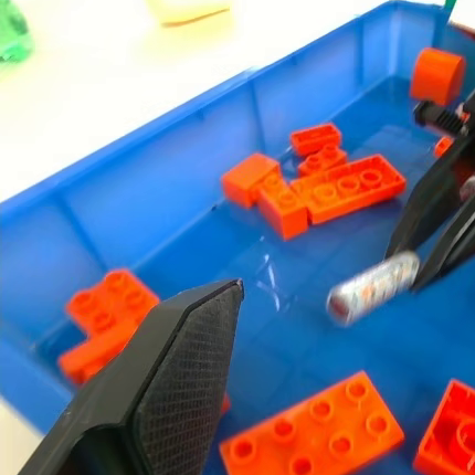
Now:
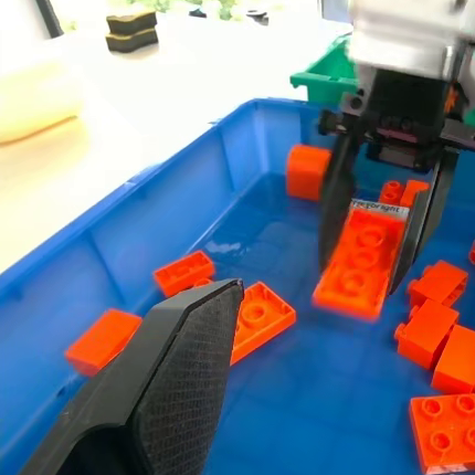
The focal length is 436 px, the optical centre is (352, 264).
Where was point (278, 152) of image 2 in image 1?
[408, 55]
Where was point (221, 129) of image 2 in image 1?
[363, 22]
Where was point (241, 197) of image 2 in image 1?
[368, 91]
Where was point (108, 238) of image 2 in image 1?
[265, 93]
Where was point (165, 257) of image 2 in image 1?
[300, 125]
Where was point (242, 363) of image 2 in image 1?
[354, 216]
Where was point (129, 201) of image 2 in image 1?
[284, 66]
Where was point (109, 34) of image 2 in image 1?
out of view
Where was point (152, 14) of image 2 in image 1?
out of view
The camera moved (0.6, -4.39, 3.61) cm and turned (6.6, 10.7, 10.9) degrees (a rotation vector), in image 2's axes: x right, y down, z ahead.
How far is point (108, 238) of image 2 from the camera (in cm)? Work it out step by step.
Match in image 1: (265, 93)
Lens distortion: small
With the camera's turn undone = (265, 93) rotated by (-6.6, -10.7, -10.9) degrees = (154, 167)
Parallax in y = 167 - 238 = -71 px
Pixels from centre = 167 - 264 = -97 px
Depth = (focal length * move down - pixels from centre * move ahead) / parallax = (436 * (-4.39) - (-97) * 3.61) / (-71) = (-1914.04 - (-350.17)) / (-71) = -1563.87 / (-71) = 22.0 cm
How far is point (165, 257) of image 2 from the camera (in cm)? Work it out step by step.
Match in image 1: (300, 125)
Lens distortion: small
With the camera's turn undone = (300, 125) rotated by (-6.6, -10.7, -10.9) degrees = (196, 194)
Parallax in y = 194 - 257 = -63 px
Pixels from centre = 194 - 264 = -70 px
Depth = (focal length * move down - pixels from centre * move ahead) / parallax = (436 * (-4.39) - (-70) * 3.61) / (-63) = (-1914.04 - (-252.7)) / (-63) = -1661.34 / (-63) = 26.4 cm
